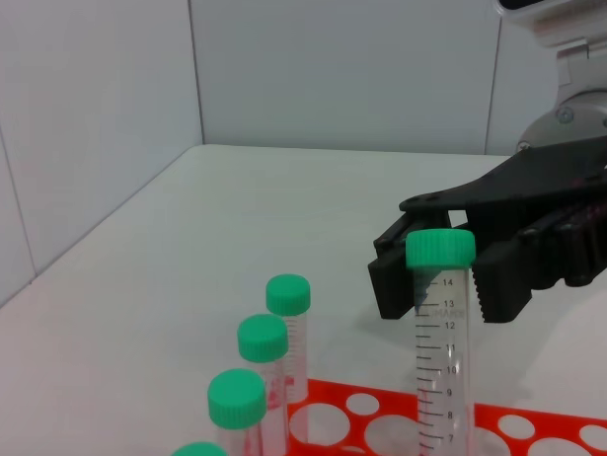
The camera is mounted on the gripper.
1. between the point at (125, 79) and the point at (10, 377) which is further from camera
point at (125, 79)
2. From the camera's point of view, how much farther is the point at (256, 68) than the point at (14, 192) in m? Digits only.
0.297
3. Along the viewing direction, how far away is the point at (19, 240) in m? Digits only.
0.480
4. Roughly how far is the point at (23, 153) from the point at (10, 377) in the actual scene in m? Digits only.
0.178
5. Along the viewing direction, how far away is the point at (579, 297) in m? Digits only.
0.474
6. From where this photo was taken, how far away is the point at (23, 153) in m? Digits only.
0.474
